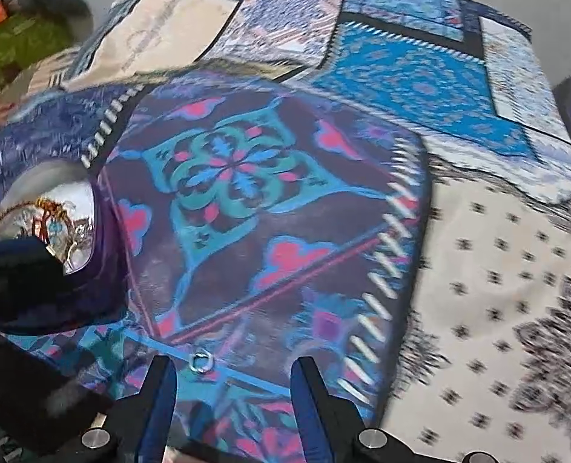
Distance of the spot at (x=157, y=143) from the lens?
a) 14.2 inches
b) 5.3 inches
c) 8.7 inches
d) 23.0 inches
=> c)
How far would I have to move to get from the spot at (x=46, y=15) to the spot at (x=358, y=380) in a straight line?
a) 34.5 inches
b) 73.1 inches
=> b)
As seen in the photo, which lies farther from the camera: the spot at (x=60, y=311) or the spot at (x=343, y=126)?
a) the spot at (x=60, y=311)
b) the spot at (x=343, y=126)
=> b)
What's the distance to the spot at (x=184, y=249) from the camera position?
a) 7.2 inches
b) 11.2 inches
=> a)
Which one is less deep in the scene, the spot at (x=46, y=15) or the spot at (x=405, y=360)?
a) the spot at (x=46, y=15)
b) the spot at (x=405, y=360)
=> b)
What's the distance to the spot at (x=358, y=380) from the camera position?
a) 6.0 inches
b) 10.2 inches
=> a)
